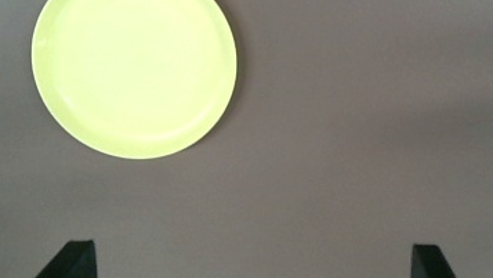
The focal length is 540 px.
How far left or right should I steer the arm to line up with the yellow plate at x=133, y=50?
Best guess: 5.4 inches left.

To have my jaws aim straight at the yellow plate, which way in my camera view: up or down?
Go up to aim at the yellow plate.

